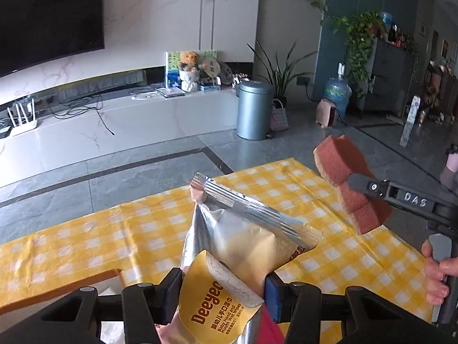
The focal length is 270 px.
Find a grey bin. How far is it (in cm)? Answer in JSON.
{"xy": [254, 94], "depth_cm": 155.4}
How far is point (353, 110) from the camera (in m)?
2.42
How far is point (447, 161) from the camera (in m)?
1.82
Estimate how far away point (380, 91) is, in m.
2.28
